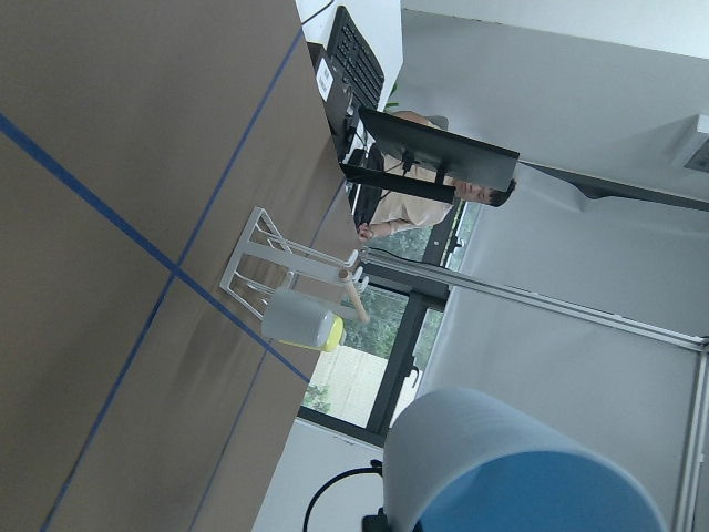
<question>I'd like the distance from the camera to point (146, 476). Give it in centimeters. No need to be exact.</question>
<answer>68 cm</answer>
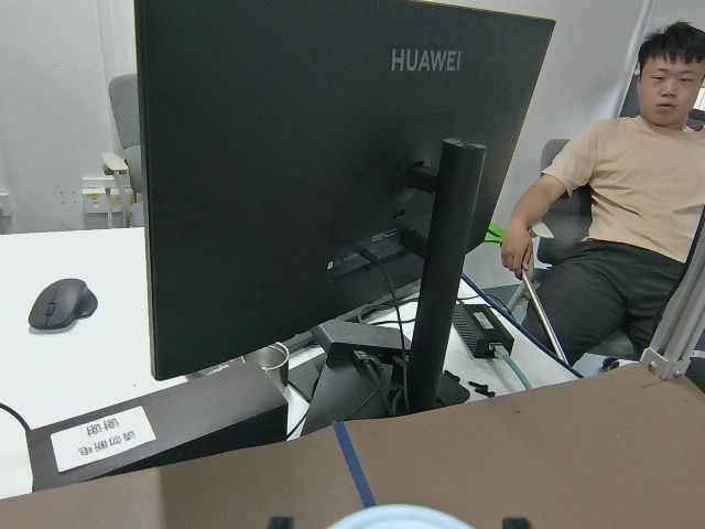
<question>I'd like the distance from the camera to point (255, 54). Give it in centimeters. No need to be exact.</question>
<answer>35 cm</answer>
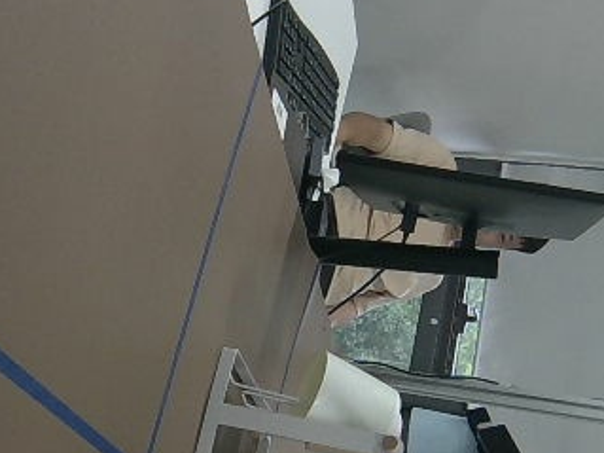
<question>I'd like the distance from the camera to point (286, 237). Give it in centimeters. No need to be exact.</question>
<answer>101 cm</answer>
